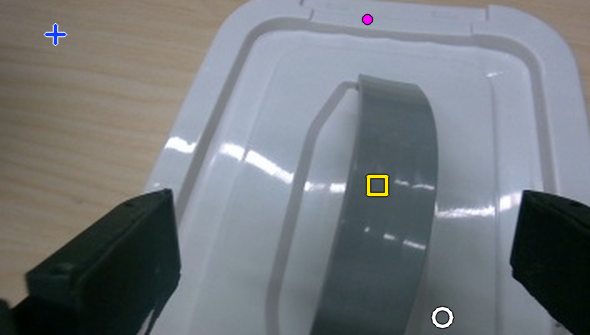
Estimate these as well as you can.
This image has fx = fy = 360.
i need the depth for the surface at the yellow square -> 10.1 cm.
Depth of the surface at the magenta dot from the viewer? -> 19.1 cm.
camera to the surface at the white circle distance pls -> 12.5 cm.
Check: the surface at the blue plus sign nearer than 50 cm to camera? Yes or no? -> Yes.
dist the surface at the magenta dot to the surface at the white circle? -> 14.8 cm.
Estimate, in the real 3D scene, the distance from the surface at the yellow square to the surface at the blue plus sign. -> 22.1 cm.
